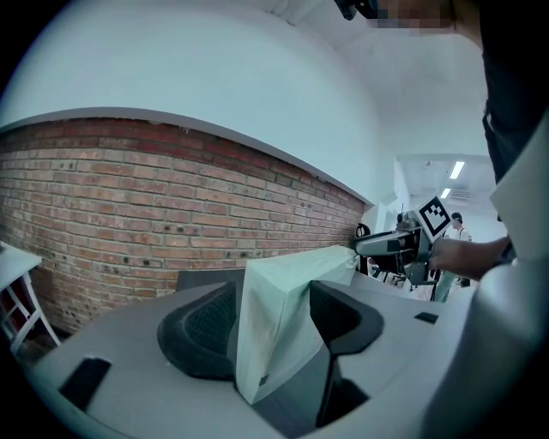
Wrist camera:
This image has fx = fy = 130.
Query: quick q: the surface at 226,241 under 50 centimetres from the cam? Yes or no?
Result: No.
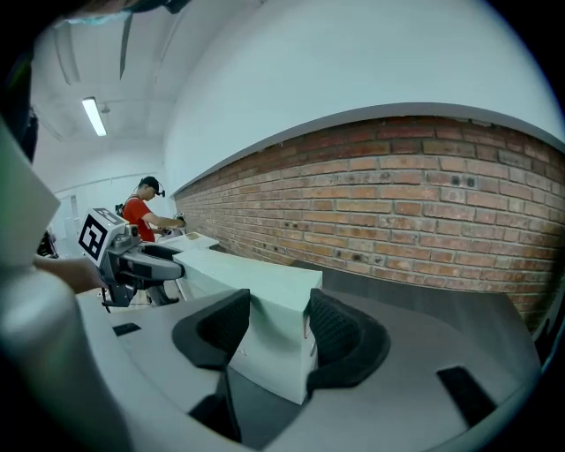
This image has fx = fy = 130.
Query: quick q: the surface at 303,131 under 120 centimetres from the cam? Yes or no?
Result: Yes.
